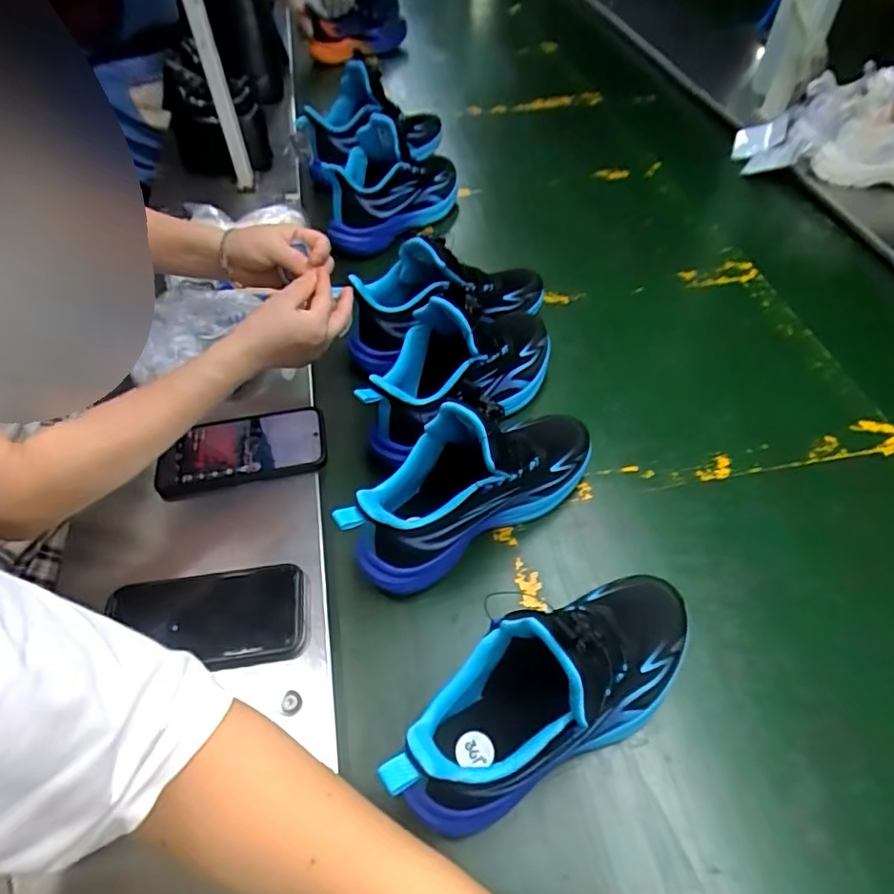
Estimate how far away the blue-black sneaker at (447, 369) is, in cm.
60.0
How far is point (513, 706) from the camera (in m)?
0.36
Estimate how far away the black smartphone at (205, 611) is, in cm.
47.7
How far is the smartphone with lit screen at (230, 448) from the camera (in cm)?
58.5
